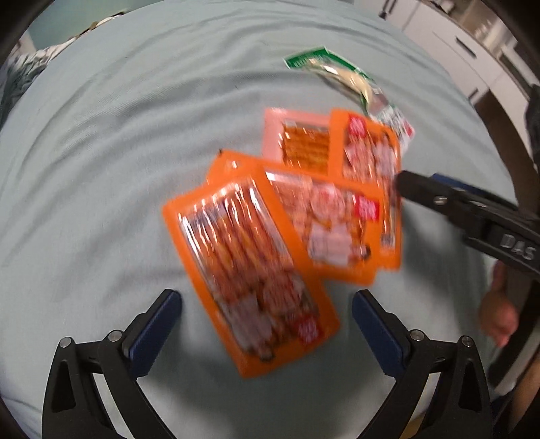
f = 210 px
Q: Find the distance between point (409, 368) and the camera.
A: Approximately 4.7 cm.
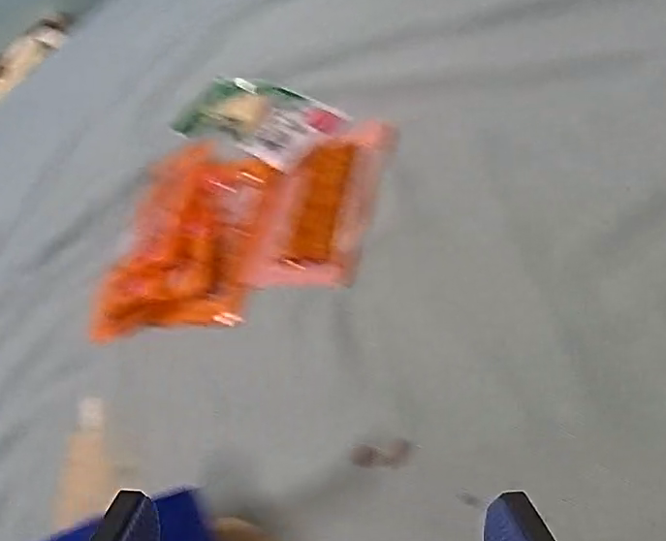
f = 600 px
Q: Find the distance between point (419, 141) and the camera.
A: Approximately 32.9 cm.
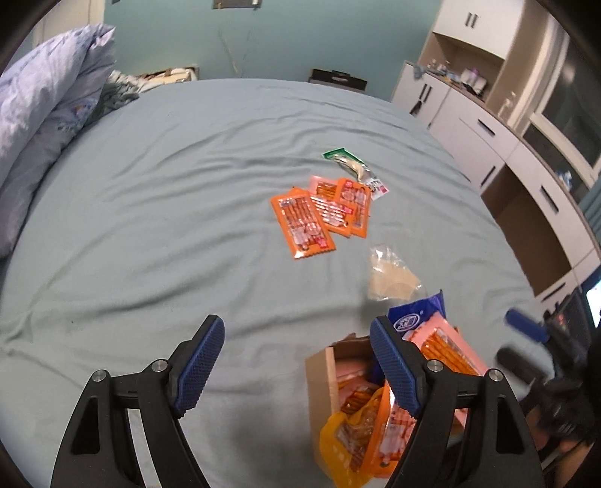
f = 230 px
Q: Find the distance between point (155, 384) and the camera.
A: Approximately 5.7 cm.
